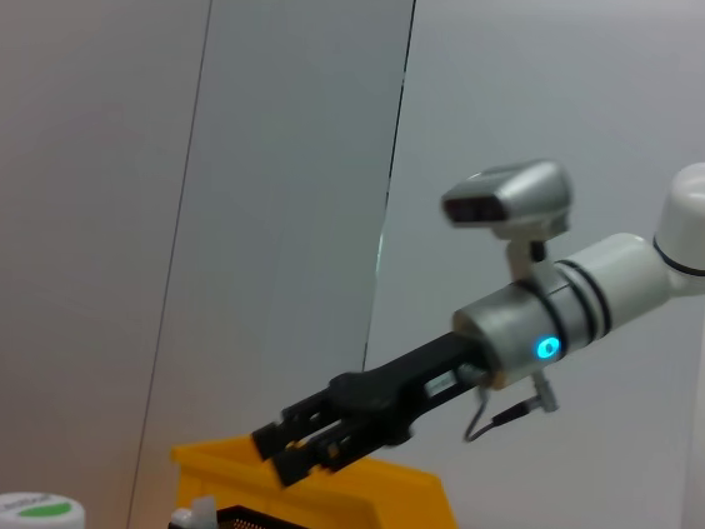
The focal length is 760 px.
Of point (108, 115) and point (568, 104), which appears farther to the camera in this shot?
point (568, 104)

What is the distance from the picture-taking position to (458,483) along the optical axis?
957mm

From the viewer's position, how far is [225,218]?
2.403ft

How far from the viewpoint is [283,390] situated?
0.855 m

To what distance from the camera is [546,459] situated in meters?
0.921

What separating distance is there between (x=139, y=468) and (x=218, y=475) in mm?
107

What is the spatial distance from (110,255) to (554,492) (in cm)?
59.5

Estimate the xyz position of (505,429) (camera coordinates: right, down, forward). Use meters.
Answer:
(0.187, 0.202, 0.942)

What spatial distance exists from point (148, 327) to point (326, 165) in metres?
0.322

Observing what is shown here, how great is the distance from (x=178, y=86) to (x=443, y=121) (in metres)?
0.449

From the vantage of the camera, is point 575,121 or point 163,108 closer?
point 163,108

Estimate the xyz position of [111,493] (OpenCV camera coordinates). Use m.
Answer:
(-0.201, 0.192, 0.640)

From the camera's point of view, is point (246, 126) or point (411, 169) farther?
point (411, 169)

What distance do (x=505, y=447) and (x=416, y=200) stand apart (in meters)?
0.332

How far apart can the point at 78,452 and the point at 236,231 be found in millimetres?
255

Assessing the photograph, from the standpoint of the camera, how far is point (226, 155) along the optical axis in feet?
2.377

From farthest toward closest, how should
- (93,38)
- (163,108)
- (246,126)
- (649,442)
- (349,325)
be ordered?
(349,325), (649,442), (246,126), (163,108), (93,38)

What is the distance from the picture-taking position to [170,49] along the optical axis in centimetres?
64.4

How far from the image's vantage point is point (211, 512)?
1.560 feet

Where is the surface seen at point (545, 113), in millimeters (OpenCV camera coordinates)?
(242, -190, 963)

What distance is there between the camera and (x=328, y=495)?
1.811 feet

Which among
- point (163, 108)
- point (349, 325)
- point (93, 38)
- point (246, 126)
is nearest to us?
point (93, 38)

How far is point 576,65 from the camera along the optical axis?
95.4 cm
